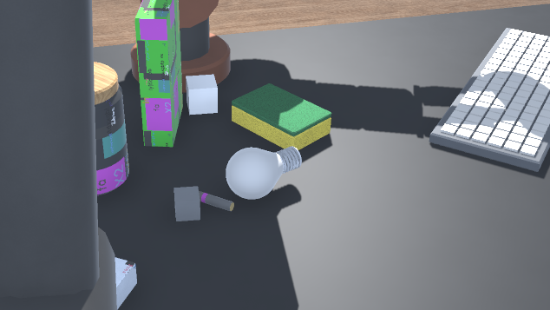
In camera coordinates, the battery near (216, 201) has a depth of 85.6 centimeters.
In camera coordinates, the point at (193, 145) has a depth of 96.5 centimeters.
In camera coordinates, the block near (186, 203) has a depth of 82.9 centimeters.
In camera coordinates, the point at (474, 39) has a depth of 123.8 centimeters.
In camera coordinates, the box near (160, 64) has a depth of 90.1 centimeters.
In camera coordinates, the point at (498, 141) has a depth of 95.8 centimeters.
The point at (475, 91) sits 106.2 centimeters from the camera.
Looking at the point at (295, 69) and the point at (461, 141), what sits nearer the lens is the point at (461, 141).
